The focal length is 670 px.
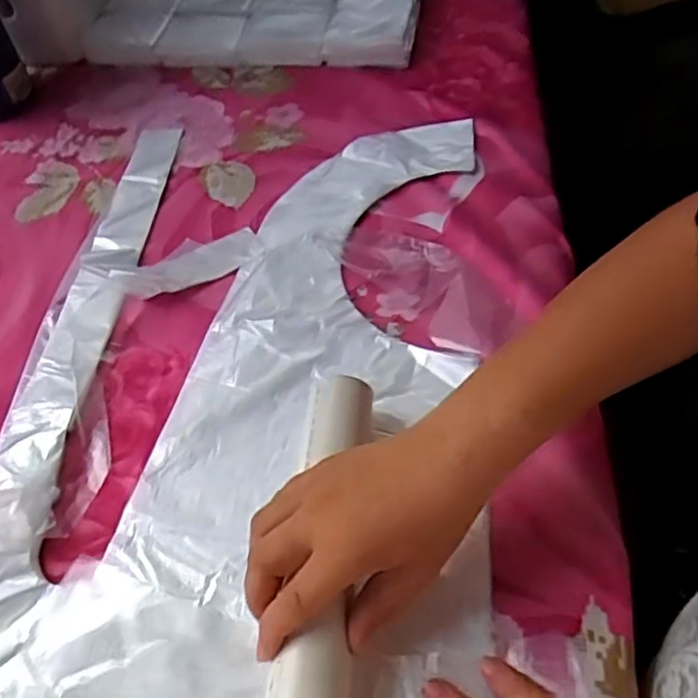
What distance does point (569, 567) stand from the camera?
1.220 feet

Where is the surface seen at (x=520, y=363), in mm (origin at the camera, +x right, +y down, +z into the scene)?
(86, 7, 336)

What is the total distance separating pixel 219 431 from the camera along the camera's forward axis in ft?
1.420

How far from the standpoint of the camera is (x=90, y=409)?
451mm

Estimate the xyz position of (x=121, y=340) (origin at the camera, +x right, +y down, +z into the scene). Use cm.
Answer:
(-16.6, -0.7, 48.4)

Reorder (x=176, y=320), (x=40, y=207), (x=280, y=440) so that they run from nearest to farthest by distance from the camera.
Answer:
1. (x=280, y=440)
2. (x=176, y=320)
3. (x=40, y=207)

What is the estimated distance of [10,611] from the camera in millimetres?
373

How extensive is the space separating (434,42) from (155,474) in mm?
511

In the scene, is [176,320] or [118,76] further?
[118,76]

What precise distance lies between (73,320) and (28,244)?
0.110 metres

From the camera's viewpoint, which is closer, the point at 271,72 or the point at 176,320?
the point at 176,320

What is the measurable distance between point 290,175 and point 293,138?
0.177ft

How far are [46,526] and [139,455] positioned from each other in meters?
0.066

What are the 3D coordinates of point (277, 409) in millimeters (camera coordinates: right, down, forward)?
(-47, 39, 441)

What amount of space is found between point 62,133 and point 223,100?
0.515ft

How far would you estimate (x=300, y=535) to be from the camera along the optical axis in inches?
12.58

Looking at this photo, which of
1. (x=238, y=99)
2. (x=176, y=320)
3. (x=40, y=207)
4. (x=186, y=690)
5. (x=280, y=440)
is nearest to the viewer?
(x=186, y=690)

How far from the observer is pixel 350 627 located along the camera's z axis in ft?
1.078

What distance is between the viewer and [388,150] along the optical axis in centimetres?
57.0

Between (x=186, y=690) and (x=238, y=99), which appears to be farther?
(x=238, y=99)

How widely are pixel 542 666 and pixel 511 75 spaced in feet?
1.707

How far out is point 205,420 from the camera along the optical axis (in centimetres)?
43.8

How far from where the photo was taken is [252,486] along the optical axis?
0.407 metres
